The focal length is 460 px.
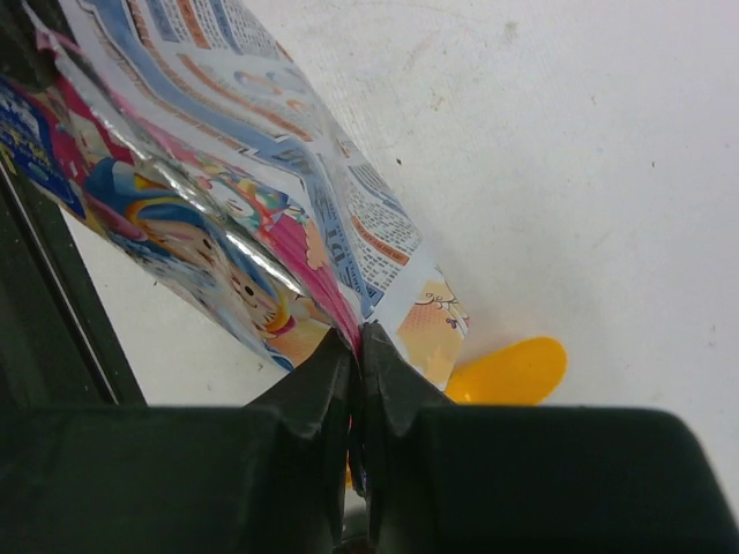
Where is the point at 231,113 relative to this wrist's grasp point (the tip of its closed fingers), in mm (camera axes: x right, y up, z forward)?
(-49, 81, 25)

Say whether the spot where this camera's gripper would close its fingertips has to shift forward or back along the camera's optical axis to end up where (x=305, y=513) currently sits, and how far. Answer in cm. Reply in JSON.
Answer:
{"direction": "back", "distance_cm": 9.1}

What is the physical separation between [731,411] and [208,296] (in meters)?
0.532

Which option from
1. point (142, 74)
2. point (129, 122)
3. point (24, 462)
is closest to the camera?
point (24, 462)

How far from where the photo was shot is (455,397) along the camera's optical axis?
0.406 metres

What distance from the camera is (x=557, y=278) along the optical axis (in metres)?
0.435

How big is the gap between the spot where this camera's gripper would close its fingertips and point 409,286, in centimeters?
7.7

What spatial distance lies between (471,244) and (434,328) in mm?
235

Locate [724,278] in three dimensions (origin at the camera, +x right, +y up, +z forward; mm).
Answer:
(357, -3, 448)

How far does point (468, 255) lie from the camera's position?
16.85 inches

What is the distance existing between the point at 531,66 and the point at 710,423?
396 millimetres

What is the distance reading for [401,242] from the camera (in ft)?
0.826

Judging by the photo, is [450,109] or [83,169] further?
[450,109]

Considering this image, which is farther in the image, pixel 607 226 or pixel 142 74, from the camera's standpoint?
pixel 607 226

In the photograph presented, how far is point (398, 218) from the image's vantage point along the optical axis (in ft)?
0.910

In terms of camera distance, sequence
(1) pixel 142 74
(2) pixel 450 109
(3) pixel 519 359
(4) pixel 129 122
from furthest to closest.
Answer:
1. (2) pixel 450 109
2. (3) pixel 519 359
3. (1) pixel 142 74
4. (4) pixel 129 122

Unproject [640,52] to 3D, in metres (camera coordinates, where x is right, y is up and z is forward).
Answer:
(0.264, 0.216, 0.434)

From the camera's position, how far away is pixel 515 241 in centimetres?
43.1

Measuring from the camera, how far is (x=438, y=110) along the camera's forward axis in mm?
421

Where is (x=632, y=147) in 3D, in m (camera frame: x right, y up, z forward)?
(0.257, 0.125, 0.437)

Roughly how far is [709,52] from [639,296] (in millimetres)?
248

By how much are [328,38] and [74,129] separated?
1.108ft

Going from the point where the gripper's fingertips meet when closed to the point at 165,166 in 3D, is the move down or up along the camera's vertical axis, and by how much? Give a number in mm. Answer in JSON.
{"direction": "up", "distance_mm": 47}

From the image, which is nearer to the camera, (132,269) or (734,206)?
(132,269)

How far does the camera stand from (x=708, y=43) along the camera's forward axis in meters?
0.439

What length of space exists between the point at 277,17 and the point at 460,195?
0.757ft

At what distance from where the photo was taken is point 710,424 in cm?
45.2
